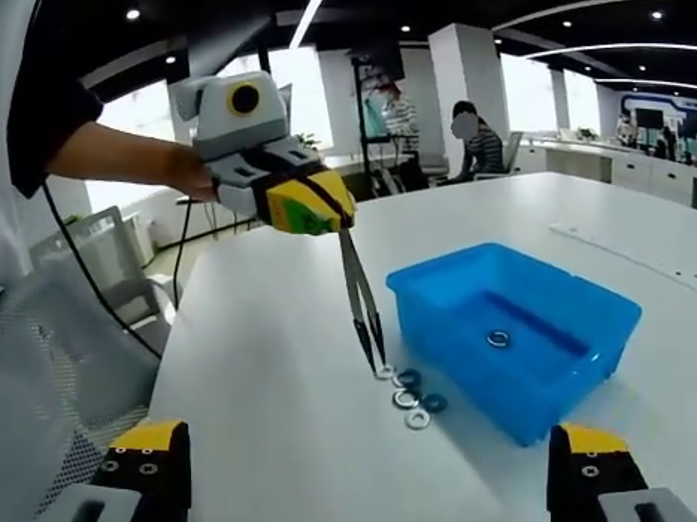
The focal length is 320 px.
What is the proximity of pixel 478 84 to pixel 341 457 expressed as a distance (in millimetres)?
4521

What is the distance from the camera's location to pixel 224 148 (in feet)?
0.729

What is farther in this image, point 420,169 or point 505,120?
point 505,120

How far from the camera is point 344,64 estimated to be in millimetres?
3988

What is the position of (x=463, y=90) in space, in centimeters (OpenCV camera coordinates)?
(145.2, -228.8, 351.6)

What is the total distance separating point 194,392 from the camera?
0.751 ft

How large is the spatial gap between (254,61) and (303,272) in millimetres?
4411

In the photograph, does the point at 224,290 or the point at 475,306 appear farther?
the point at 224,290

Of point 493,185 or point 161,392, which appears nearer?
point 161,392

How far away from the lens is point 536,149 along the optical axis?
8.229 ft

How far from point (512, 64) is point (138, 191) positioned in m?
6.080

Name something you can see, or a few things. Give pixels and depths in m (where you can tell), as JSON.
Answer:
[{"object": "washers", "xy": [409, 392], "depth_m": 0.197}, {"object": "mesh chair", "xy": [57, 355]}, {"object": "tweezers", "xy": [360, 300]}, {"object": "container", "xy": [596, 340]}]

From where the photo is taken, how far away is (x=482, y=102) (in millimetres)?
3588

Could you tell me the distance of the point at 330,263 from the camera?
447 mm

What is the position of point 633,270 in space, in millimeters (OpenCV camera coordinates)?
(352, 3, 272)

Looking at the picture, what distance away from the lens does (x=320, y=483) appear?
5.56 inches

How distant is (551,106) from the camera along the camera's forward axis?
4.429 meters
